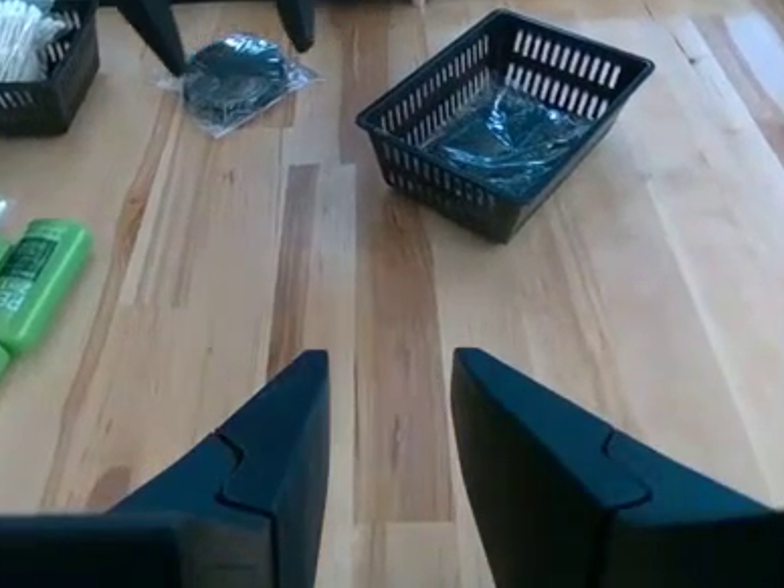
Looking through the wrist camera, on which side of the gripper would you not find the green bottle seen at (9, 318): right or left? Format: JSON
=> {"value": "right"}
If the black basket seen at (574, 73) must end up exactly halfway across the photo, which way does it travel, right or left? Format: JSON
=> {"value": "left"}
